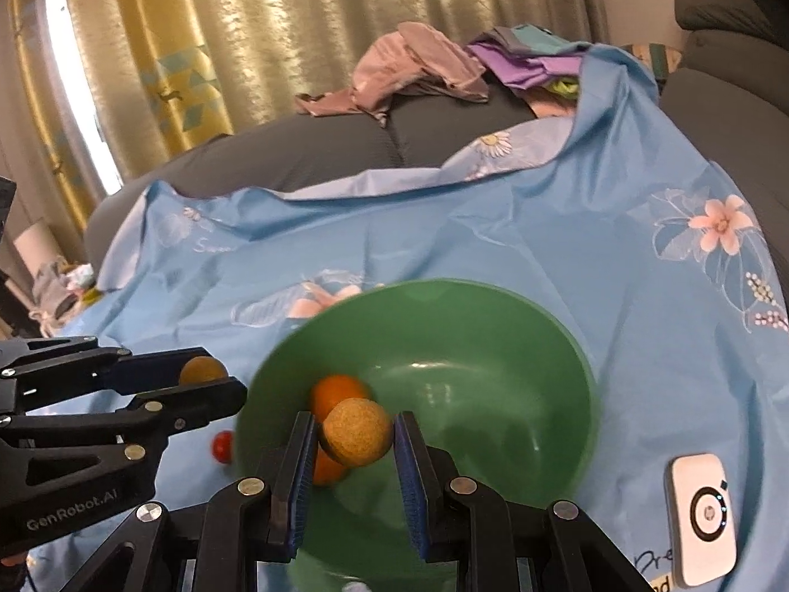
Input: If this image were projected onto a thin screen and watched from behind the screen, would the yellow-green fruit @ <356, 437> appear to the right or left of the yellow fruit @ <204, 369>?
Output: Left
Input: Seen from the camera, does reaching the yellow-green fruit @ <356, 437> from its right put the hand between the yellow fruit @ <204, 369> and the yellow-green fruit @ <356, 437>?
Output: No
